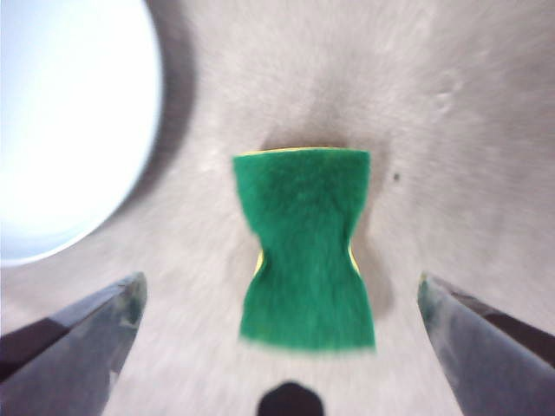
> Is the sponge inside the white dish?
No, the sponge is lying on the surface beside the dish.
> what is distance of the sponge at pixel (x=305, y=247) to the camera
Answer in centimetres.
19.7
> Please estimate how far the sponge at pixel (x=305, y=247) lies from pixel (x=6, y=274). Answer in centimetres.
20.3
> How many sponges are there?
There is one sponge.
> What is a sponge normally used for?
Scrubbing and washing dishes
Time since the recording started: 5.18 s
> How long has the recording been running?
5.18 s
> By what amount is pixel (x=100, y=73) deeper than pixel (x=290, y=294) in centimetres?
3.4
